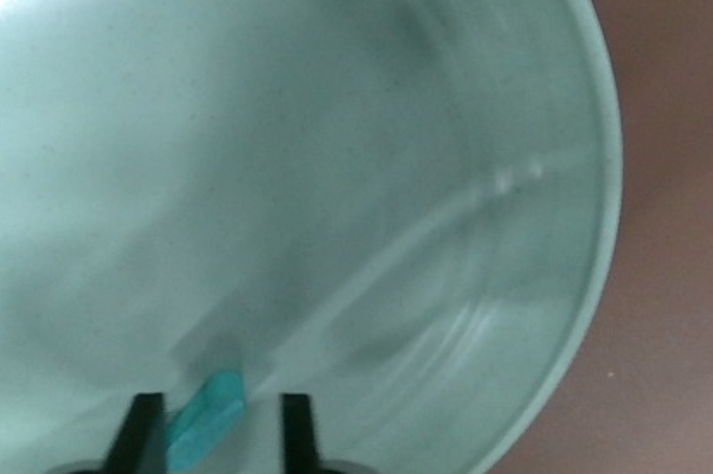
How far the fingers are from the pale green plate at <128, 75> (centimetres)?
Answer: 9.1 centimetres in a straight line.
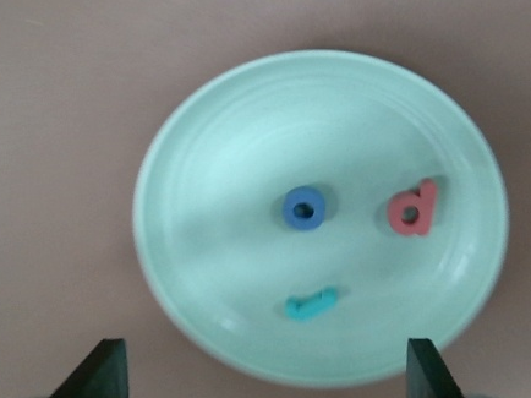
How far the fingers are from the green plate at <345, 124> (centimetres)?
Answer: 12.9 centimetres in a straight line.
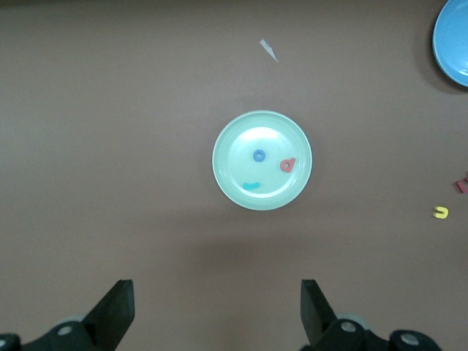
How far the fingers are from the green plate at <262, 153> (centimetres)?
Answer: 43.6 centimetres in a straight line.
